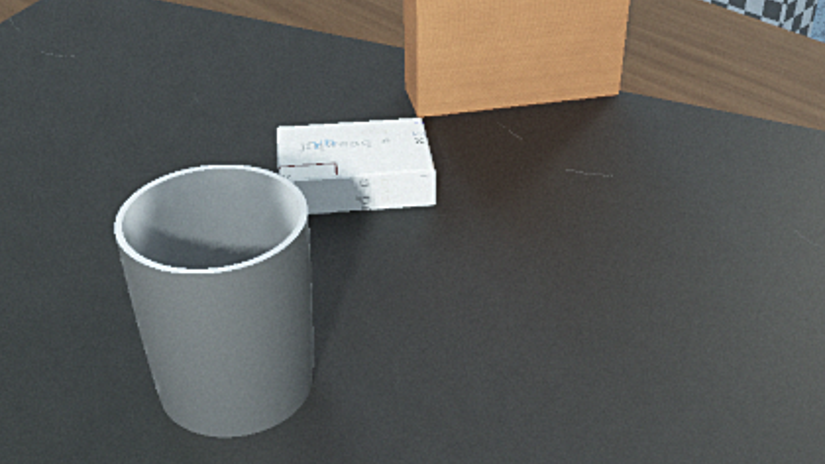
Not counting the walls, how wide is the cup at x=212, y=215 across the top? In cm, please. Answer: 4.6 cm
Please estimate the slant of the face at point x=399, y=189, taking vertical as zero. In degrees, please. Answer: 0°
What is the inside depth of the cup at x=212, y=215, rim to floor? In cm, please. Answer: 5.5 cm
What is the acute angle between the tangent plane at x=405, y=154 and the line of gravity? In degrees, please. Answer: 90°
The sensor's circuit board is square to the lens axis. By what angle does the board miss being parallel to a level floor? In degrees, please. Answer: 54°
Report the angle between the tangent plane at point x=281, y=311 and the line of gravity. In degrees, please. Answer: 2°
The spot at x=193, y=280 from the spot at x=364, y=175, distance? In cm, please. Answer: 12.5 cm
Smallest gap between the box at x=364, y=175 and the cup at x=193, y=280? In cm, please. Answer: 6.0 cm
